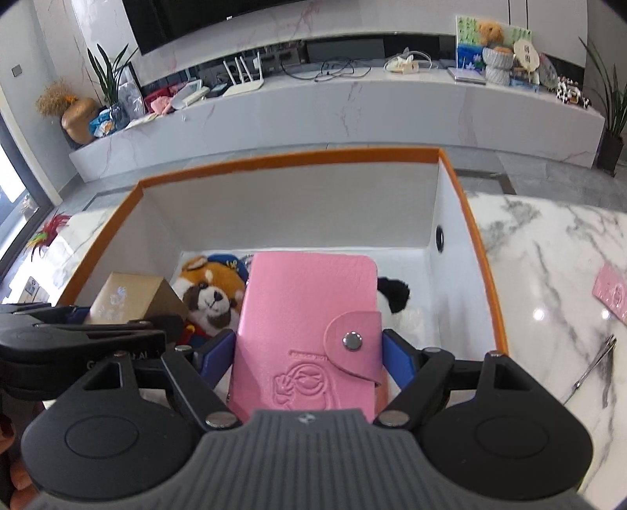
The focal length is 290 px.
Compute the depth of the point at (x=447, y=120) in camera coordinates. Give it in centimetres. approximately 105.1 centimetres
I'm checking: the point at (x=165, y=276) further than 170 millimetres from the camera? yes
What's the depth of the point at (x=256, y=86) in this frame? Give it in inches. approximately 46.1 inches
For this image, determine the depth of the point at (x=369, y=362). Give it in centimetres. approximately 12.1 centimetres
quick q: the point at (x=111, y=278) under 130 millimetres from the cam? no
